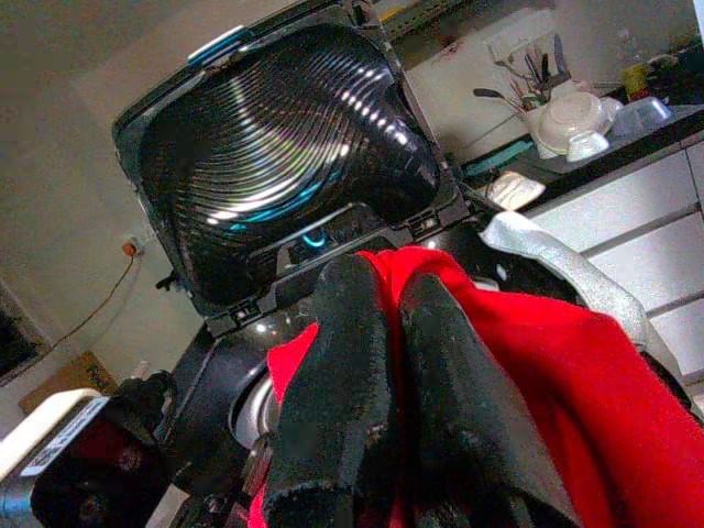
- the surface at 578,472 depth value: 7.3cm
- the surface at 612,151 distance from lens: 113.1cm
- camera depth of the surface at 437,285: 8.4cm
